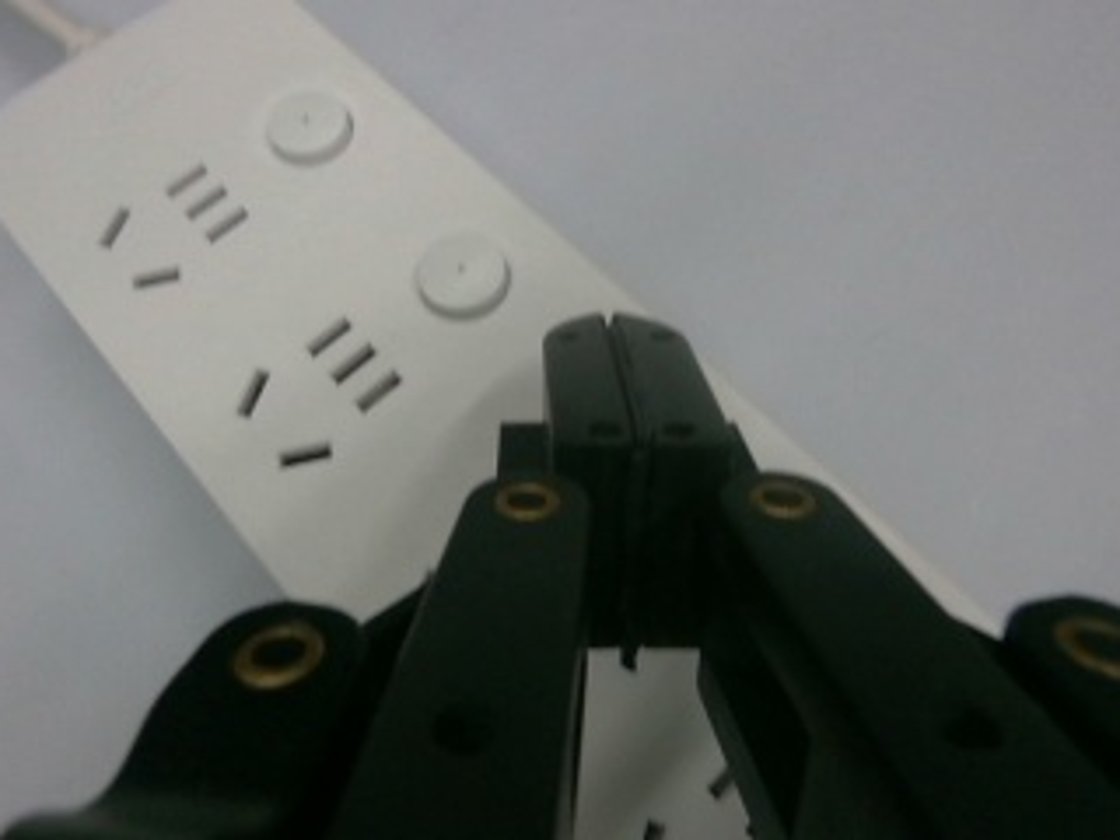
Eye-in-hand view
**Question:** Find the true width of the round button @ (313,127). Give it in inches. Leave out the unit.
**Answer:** 0.6

